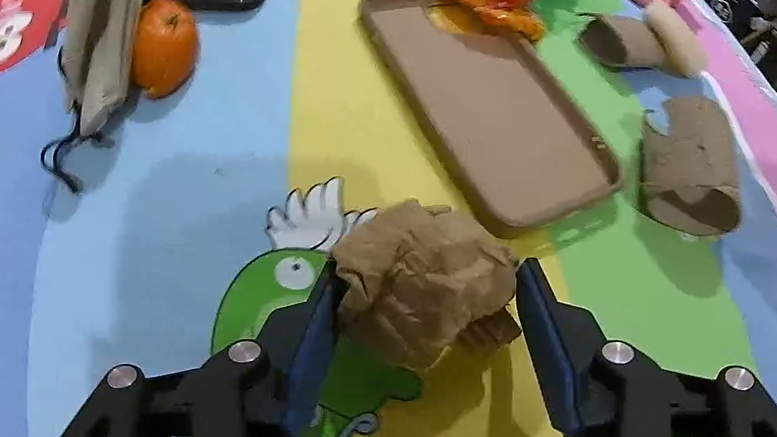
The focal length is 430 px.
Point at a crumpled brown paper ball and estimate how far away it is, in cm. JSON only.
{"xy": [423, 280], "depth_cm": 9.8}
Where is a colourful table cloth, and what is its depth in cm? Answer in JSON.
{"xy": [166, 224], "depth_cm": 12.4}
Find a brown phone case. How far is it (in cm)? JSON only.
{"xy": [485, 99], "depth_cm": 19.3}
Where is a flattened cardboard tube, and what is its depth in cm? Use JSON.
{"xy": [694, 169], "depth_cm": 15.6}
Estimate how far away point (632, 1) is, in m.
0.33
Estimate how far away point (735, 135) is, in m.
0.25
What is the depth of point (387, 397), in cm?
11.2
